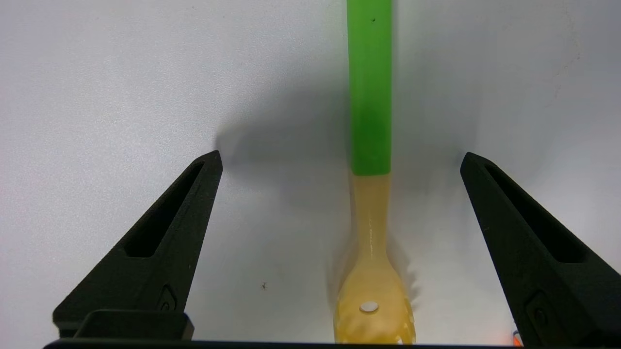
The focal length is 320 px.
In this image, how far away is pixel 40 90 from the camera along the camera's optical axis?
122mm

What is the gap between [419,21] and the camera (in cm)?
11.3

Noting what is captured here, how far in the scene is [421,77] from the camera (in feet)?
0.394

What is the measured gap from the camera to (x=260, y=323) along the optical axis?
16.5 cm

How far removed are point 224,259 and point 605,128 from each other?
17.4cm

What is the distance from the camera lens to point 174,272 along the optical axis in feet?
0.259

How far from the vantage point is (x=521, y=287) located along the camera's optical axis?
81 mm

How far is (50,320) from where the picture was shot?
0.542 ft

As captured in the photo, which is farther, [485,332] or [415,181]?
[485,332]

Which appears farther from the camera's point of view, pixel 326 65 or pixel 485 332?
pixel 485 332

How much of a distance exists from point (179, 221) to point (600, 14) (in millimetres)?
158

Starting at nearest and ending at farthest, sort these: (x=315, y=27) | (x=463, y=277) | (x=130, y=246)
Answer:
(x=130, y=246) → (x=315, y=27) → (x=463, y=277)

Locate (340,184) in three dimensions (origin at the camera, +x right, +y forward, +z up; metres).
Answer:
(0.012, 0.135, -0.003)

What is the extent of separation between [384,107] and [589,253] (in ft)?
0.235

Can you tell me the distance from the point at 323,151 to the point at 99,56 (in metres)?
0.092

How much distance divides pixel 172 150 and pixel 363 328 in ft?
0.401

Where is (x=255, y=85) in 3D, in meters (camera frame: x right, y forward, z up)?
(-0.022, 0.120, 0.035)

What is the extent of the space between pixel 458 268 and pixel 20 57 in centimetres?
20.5

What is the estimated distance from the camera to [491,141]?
130 mm

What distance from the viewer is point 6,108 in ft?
0.409

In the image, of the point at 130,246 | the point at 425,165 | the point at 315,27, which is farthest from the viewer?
the point at 425,165

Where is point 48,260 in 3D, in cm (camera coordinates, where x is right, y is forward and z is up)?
(-12.9, 15.2, -4.1)
